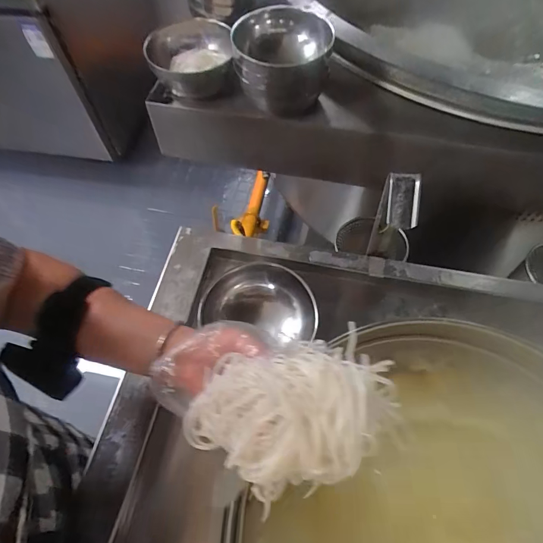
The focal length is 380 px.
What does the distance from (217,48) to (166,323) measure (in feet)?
1.707

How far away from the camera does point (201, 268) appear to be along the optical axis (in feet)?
1.916

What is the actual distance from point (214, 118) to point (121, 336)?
444 millimetres

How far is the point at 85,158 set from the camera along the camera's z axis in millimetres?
1458

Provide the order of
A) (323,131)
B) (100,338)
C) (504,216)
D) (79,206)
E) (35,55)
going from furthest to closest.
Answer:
(79,206)
(35,55)
(504,216)
(323,131)
(100,338)

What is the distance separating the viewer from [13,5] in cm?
95.8

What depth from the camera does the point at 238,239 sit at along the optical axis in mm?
599

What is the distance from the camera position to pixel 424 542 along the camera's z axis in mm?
465

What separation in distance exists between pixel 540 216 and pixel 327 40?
523 mm

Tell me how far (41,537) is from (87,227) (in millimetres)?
1373

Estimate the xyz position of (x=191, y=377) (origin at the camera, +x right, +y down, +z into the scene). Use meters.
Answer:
(-0.069, 0.092, 0.331)

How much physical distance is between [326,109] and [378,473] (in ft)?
1.931

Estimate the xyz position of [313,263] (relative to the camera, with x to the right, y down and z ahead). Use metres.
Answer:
(0.064, -0.013, 0.592)

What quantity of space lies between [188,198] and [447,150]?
1129 millimetres

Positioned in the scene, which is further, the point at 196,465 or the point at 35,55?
the point at 35,55

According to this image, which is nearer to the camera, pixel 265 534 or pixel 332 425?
pixel 332 425

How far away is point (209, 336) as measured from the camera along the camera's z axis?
0.337m

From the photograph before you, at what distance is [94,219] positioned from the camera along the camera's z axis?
61.03 inches

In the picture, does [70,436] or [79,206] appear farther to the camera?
[79,206]

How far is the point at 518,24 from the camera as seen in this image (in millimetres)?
885

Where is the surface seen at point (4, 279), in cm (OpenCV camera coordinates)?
(-21.2, 0.6, 30.4)

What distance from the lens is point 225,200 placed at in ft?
5.097

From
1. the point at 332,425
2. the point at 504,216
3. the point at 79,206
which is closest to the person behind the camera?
the point at 332,425
